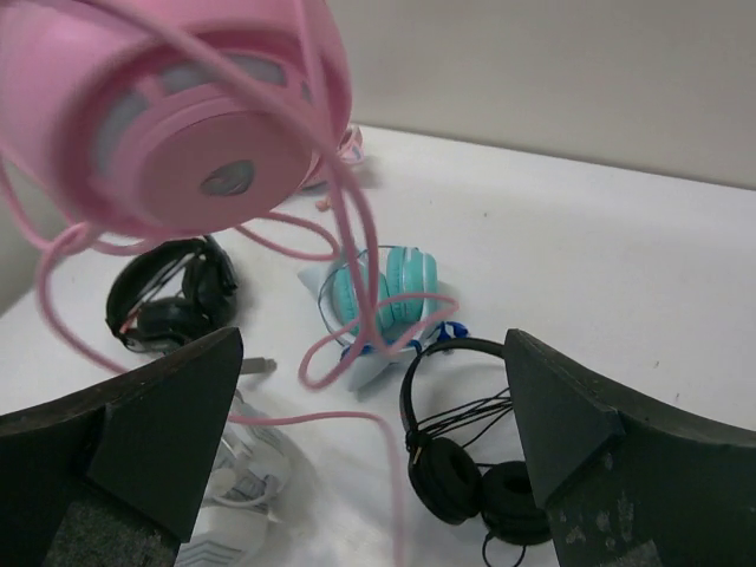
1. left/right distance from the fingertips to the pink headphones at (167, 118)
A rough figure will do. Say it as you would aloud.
left: fifty-two millimetres
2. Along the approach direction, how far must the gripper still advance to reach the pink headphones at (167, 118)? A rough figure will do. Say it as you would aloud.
twenty-eight millimetres
